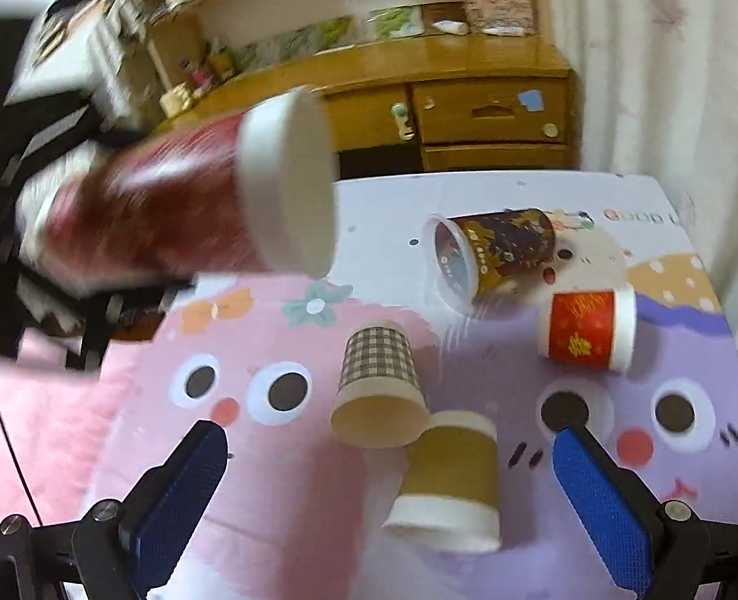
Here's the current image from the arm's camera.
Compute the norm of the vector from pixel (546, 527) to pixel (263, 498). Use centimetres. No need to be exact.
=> 23
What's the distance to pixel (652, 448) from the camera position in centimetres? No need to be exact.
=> 23
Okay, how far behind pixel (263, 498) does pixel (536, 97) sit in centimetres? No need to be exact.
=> 45
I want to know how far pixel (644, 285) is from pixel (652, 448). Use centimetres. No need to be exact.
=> 18
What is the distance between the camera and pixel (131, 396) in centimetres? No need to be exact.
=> 42
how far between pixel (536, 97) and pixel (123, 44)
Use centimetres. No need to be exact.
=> 133
